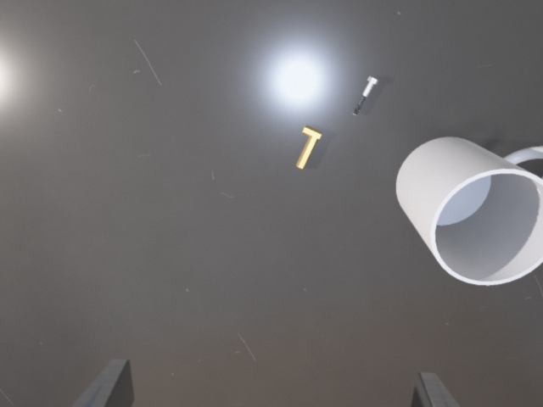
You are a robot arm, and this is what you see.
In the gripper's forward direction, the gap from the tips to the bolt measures 28.6 centimeters.
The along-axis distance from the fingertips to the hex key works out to 28.4 centimeters.
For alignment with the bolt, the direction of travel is right.
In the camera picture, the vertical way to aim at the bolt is up.
